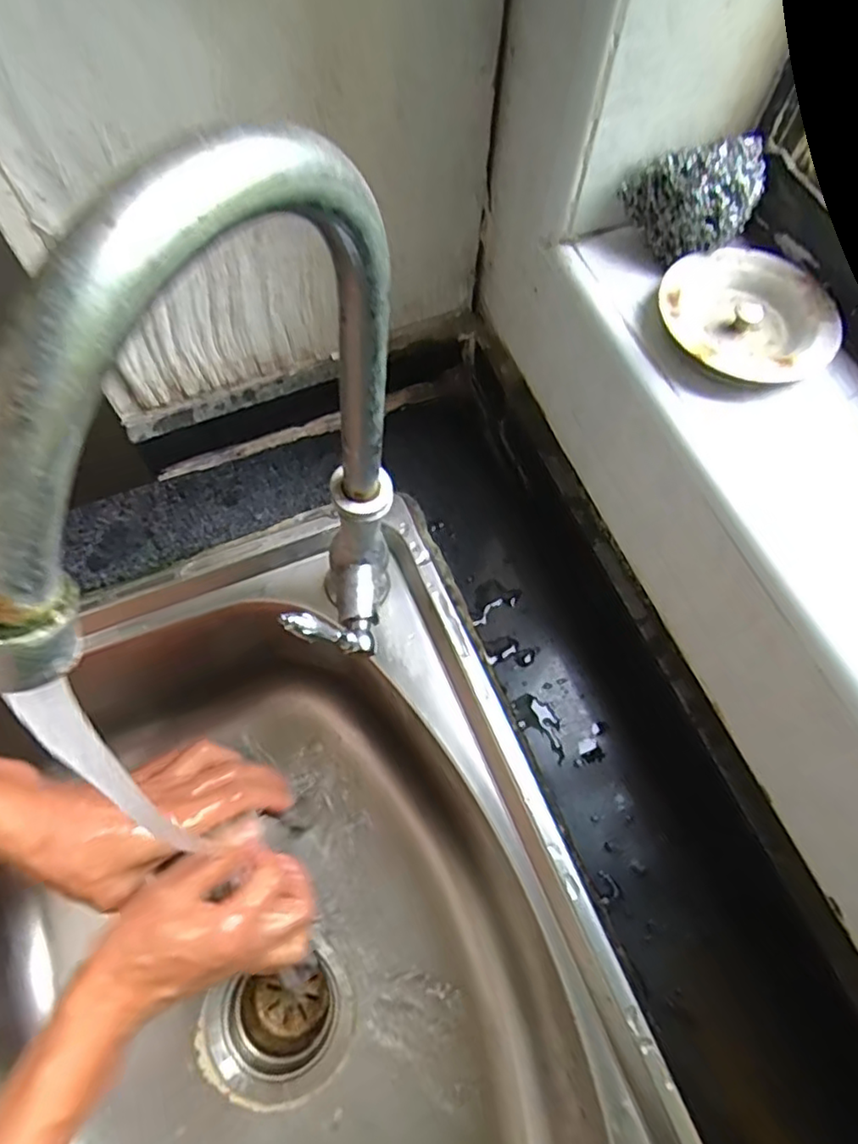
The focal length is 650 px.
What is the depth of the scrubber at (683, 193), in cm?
31.6
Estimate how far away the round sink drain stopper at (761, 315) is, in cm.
31.2
